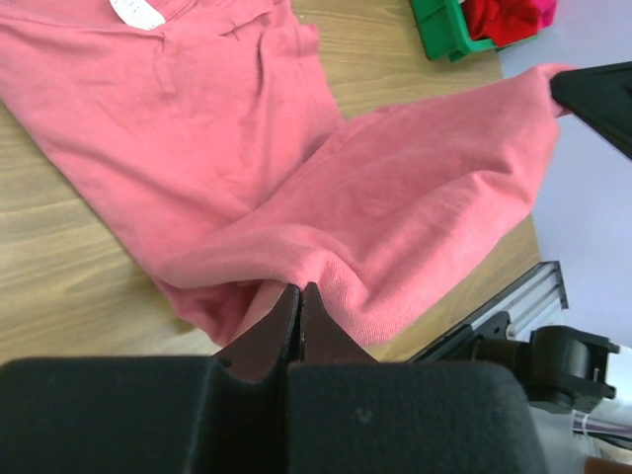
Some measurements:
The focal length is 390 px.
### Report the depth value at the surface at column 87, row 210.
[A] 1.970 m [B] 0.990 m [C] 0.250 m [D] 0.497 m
[C]

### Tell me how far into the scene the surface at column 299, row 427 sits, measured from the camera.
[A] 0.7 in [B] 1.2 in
[B]

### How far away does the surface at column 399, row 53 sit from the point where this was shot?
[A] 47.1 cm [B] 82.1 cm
[A]

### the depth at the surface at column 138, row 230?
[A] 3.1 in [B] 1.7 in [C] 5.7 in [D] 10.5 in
[D]

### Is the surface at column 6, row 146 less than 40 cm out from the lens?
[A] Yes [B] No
[A]

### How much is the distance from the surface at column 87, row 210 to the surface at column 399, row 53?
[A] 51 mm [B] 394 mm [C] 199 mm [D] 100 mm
[B]

